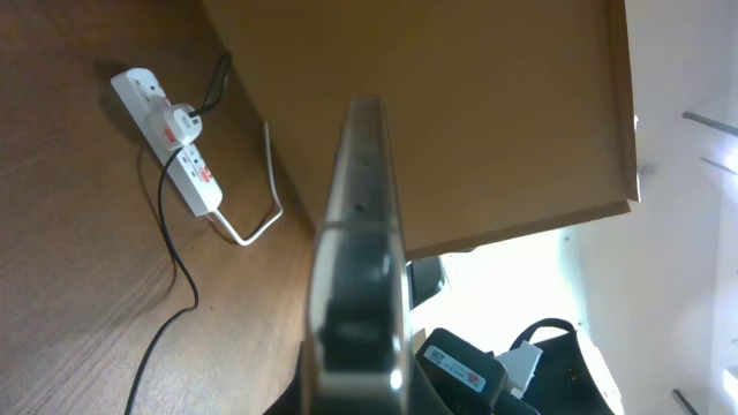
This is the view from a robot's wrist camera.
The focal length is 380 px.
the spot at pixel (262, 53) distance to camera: 82.8 cm
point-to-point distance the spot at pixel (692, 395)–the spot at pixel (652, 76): 303.6 cm
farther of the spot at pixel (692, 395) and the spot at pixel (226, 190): The spot at pixel (692, 395)
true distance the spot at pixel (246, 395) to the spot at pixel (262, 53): 68.3 cm
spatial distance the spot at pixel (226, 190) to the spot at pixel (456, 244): 60.7 cm
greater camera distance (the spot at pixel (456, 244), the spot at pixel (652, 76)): The spot at pixel (652, 76)
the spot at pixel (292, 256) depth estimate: 81.9 cm
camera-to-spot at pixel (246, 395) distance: 52.0 cm
